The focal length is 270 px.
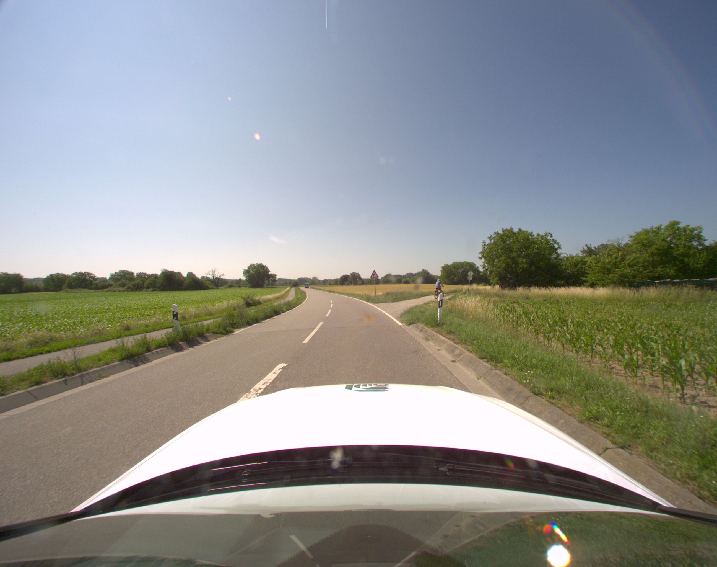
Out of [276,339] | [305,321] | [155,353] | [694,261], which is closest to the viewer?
[155,353]

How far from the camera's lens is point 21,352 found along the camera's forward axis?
7.15 m

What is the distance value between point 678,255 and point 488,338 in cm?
4839

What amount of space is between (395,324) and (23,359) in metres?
10.4

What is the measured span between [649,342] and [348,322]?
843 cm

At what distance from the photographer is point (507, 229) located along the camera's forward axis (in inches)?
1789

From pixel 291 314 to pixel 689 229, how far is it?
5204cm

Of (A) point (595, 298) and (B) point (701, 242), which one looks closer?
(A) point (595, 298)

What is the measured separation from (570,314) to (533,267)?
3220cm

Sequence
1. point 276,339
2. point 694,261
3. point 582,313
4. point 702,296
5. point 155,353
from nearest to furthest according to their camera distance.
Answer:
point 155,353 → point 276,339 → point 582,313 → point 702,296 → point 694,261

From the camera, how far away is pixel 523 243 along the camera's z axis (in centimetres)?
4147

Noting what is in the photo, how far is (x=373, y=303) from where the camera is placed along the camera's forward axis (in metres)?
20.8

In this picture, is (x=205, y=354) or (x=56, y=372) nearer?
(x=56, y=372)

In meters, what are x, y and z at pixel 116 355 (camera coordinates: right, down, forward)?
(-5.44, 1.59, 5.90)

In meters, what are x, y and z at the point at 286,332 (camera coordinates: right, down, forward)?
(-2.59, 1.70, 9.08)

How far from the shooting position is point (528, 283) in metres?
41.4

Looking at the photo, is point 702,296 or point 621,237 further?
point 621,237

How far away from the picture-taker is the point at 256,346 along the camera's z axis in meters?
7.17

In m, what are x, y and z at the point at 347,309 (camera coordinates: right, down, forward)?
(-1.00, 1.70, 16.51)

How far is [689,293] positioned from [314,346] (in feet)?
98.7

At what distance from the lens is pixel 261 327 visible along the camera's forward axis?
10952 mm

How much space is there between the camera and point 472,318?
10.1m

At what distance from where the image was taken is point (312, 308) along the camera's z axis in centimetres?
2013
